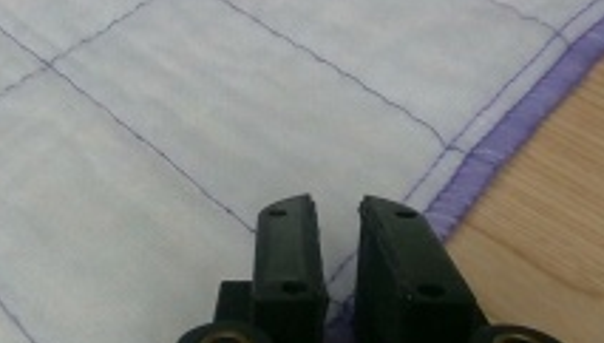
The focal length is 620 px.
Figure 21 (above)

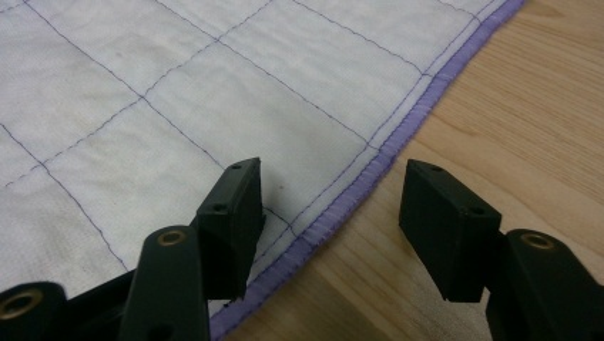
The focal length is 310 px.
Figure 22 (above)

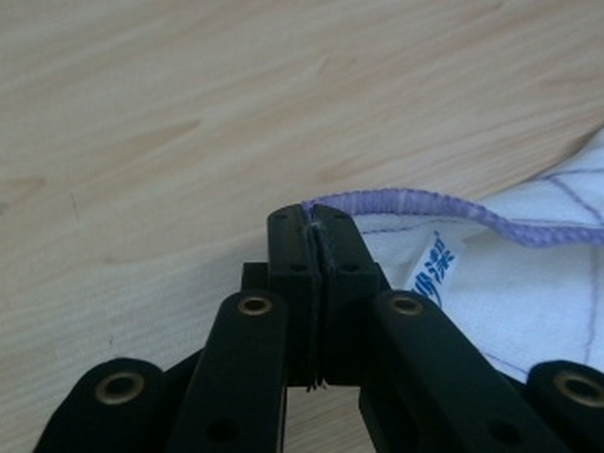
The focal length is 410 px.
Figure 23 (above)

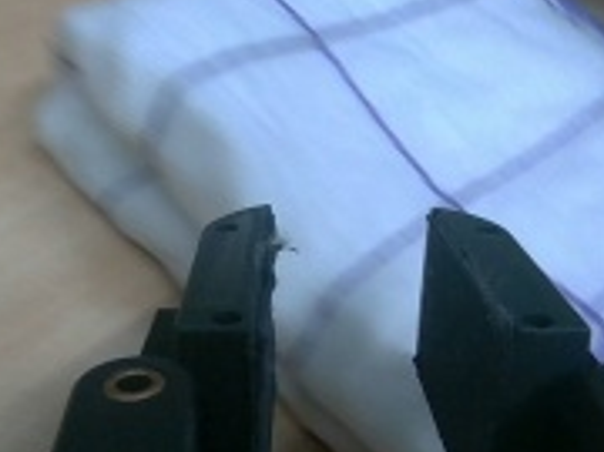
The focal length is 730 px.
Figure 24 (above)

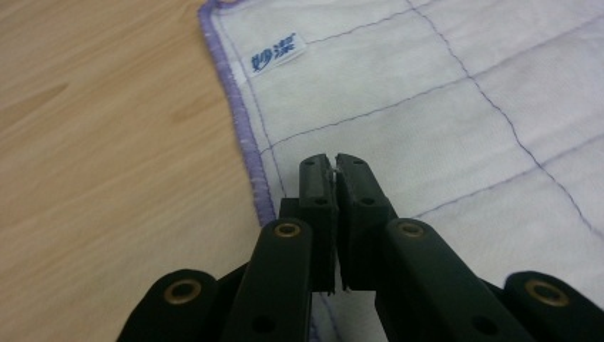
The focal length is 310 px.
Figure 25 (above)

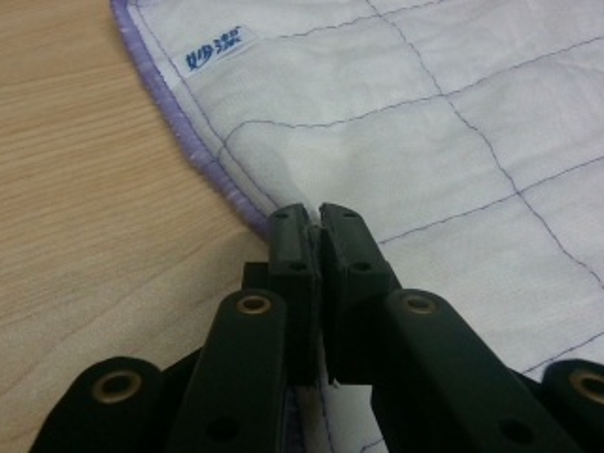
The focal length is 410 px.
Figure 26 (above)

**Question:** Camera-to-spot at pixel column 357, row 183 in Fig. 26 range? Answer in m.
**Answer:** 0.126 m

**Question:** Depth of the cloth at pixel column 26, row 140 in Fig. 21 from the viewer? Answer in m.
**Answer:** 0.137 m

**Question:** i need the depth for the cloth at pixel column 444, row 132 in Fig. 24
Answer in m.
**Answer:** 0.156 m

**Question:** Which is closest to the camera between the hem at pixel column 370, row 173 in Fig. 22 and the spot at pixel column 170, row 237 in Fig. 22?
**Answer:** the spot at pixel column 170, row 237 in Fig. 22

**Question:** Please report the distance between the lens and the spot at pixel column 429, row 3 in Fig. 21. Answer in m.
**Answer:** 0.168 m

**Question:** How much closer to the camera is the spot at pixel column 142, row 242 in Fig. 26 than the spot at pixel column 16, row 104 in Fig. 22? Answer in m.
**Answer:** 0.028 m

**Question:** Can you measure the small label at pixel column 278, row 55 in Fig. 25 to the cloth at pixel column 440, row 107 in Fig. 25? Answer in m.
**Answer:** 0.076 m

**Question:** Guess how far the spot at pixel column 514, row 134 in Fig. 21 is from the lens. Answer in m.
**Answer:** 0.143 m

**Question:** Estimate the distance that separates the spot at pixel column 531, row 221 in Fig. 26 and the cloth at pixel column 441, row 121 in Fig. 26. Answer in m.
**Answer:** 0.044 m

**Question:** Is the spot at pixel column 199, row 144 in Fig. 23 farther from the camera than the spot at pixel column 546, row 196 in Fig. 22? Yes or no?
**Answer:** yes

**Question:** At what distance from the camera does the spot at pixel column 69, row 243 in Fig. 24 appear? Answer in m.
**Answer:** 0.142 m

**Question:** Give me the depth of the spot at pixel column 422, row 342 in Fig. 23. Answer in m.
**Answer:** 0.066 m

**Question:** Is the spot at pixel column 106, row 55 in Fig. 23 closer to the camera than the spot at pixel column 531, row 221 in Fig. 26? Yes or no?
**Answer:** no

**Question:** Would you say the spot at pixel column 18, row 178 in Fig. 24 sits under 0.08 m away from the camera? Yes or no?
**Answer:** no

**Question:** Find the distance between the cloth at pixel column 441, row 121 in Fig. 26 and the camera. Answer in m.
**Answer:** 0.145 m

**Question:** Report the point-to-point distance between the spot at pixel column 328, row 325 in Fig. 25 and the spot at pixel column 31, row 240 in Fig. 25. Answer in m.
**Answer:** 0.116 m

